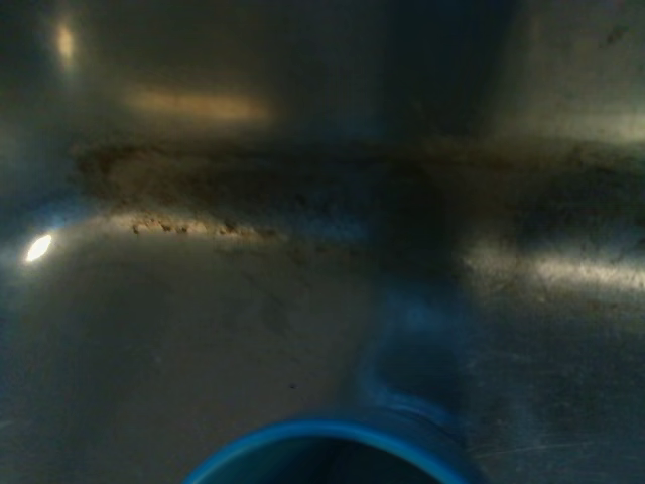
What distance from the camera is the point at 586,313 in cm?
20.4

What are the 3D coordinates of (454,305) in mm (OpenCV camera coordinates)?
(44, 21, 217)

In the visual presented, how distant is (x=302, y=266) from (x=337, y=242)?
0.053 ft

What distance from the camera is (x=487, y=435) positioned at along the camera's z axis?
215 mm

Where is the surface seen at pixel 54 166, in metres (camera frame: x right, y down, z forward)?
(-0.110, -0.031, 0.243)

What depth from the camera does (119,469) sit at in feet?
0.83

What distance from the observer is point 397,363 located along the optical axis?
0.733 ft

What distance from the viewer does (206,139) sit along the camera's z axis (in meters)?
0.23

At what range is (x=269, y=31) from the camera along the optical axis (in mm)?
210

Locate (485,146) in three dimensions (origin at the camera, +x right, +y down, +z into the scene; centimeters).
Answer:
(5.2, -3.4, 20.6)

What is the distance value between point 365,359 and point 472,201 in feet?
0.23

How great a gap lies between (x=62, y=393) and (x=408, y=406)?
0.14 metres

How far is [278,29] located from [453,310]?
11.6 centimetres

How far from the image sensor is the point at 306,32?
0.682ft

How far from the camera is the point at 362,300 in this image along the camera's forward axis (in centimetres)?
22.5

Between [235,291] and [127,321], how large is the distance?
0.159ft

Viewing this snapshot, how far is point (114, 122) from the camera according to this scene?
0.23 metres

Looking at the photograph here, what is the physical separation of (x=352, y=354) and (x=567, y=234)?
0.286 ft
